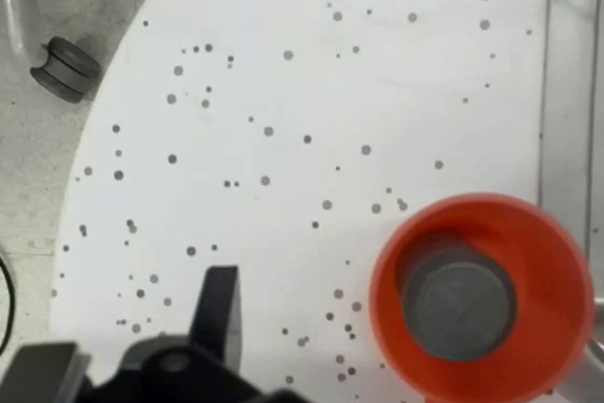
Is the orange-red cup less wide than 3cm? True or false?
false
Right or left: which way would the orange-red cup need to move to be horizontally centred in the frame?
left
